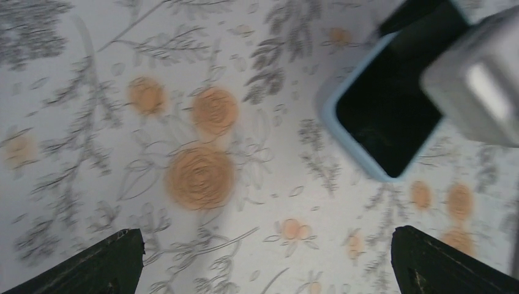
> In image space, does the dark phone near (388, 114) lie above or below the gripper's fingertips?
above
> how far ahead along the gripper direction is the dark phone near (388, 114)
about 10.4 centimeters
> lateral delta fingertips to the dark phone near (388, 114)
right by 8.5 centimeters
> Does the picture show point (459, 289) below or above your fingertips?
below
